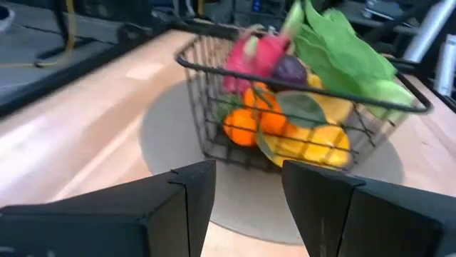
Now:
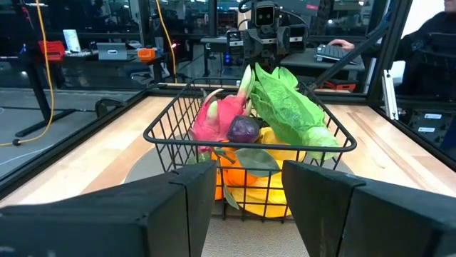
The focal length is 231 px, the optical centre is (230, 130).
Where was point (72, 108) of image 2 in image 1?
[91, 37]
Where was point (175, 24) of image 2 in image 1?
out of view
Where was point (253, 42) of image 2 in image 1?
out of view
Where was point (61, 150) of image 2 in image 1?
[80, 71]
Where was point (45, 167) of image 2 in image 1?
[63, 86]
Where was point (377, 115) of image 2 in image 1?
[424, 87]
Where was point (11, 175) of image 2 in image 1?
[29, 88]
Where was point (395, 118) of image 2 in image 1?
[446, 93]
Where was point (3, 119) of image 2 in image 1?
[24, 39]
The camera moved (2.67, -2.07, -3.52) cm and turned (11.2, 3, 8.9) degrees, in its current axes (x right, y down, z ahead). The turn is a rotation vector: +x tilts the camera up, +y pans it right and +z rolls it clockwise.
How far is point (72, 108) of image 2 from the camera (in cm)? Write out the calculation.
Match in image 1: (91, 37)
Lens distortion: small
Corrected for the turn = (91, 37) rotated by (-11.2, -3, -8.9) degrees = (72, 107)
Shift in y = 107 - 108 = -1 px, too small to triangulate
Depth ~ 281.3 cm
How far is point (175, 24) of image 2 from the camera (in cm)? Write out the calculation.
Match in image 1: out of view, so can't triangulate
Depth ~ 281.0 cm
